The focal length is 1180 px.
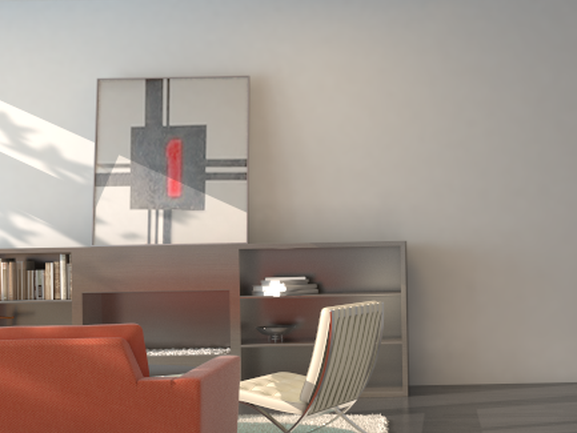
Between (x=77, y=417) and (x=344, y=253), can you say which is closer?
(x=77, y=417)

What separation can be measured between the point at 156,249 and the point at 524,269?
2.88m

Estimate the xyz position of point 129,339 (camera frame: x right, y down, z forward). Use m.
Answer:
(-0.62, 0.49, 4.81)

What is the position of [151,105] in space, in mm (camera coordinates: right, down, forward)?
(-1069, -871, 9542)

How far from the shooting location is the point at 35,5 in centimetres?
984

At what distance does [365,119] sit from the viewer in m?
9.51

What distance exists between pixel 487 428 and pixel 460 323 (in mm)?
2278

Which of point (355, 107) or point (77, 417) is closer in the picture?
point (77, 417)

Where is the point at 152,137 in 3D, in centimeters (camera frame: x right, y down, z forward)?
(-105, -62, 948)

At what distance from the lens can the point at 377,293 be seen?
881 cm

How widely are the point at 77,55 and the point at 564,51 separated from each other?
3911mm

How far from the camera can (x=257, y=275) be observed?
9431 mm

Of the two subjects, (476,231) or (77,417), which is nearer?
(77,417)

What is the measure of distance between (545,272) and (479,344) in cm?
79

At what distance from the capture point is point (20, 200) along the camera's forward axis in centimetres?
983

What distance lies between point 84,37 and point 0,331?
5278 mm

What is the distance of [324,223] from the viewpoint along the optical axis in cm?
953

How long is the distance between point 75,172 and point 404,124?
267 centimetres

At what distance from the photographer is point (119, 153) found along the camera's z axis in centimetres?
949

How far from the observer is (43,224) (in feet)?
32.2

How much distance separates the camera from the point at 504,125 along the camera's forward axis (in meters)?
9.38
